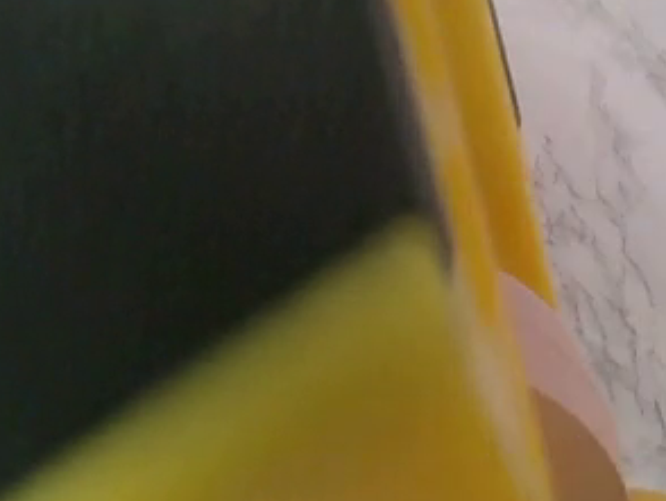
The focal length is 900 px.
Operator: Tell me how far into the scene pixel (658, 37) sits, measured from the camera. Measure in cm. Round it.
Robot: 60 cm
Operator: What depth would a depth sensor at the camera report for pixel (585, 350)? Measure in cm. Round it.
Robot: 44 cm
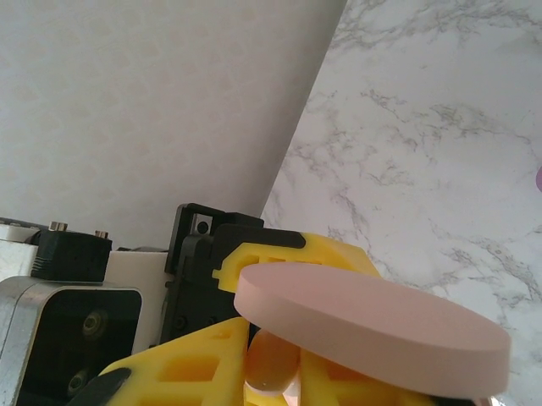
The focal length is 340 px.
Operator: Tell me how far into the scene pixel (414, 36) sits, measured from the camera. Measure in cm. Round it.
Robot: 49 cm
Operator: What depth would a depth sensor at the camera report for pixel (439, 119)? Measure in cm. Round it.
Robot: 43 cm
